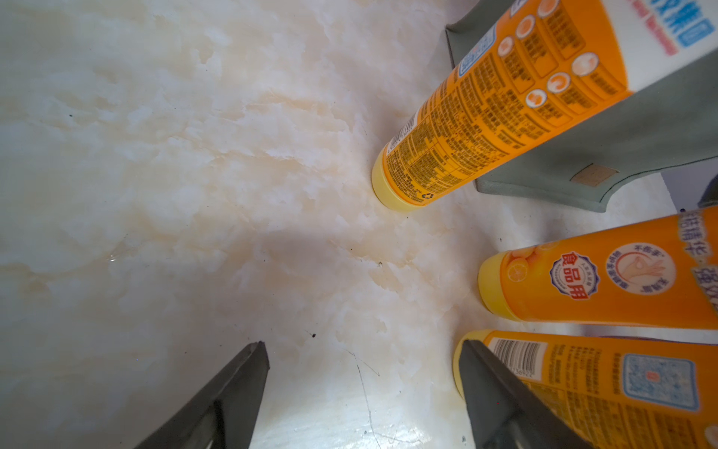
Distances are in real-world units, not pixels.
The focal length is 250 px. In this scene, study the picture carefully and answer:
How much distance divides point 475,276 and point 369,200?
11.3 cm

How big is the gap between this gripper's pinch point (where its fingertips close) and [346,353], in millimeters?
66

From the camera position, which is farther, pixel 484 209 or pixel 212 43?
pixel 484 209

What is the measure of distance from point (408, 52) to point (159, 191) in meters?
0.26

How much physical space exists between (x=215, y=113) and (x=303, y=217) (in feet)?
0.28

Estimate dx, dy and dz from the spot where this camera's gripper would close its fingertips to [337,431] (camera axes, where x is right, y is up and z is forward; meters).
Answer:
(-0.014, -0.063, 0.045)

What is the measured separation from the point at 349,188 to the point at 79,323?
0.15 m

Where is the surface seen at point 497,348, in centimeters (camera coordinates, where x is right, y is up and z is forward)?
(8.4, -7.7, 15.6)

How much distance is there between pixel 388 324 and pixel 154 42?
8.98 inches

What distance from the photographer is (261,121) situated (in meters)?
0.17

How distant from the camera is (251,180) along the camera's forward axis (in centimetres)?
16.0

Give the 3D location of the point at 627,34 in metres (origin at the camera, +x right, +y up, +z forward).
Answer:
(0.078, 0.050, 0.073)

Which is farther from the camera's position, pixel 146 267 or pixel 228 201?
pixel 228 201

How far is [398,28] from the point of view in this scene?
0.902 ft

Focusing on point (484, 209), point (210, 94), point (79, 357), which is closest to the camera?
point (79, 357)

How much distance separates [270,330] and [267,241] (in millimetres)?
48

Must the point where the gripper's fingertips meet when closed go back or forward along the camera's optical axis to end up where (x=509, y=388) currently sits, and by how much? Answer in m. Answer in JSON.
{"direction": "back", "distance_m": 0.027}

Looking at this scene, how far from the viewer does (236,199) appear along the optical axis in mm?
152

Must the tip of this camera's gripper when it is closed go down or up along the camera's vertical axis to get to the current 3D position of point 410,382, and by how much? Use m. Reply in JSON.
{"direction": "down", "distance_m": 0.053}

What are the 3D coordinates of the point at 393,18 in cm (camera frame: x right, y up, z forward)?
(3.4, 20.4, 27.7)

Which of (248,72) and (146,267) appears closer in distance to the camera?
(146,267)

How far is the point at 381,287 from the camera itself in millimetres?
177

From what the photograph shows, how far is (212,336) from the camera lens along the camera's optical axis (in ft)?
0.42

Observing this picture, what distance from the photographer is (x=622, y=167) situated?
29.3 cm

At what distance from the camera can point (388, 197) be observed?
0.18m

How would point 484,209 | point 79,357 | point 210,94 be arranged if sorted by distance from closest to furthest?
point 79,357 < point 210,94 < point 484,209

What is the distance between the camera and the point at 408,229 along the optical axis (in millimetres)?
202
